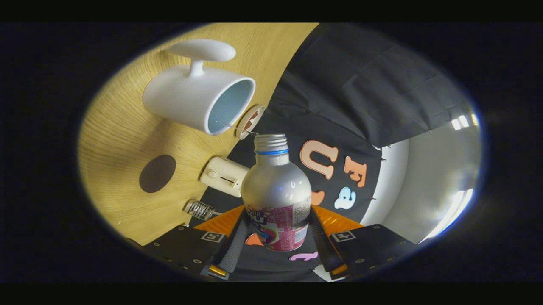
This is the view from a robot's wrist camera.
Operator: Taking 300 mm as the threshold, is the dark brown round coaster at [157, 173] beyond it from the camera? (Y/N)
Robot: N.
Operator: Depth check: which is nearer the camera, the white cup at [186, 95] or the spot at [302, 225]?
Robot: The white cup at [186, 95].
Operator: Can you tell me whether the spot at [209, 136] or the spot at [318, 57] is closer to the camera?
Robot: The spot at [209, 136].
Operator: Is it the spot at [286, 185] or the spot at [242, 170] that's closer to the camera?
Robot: The spot at [286, 185].
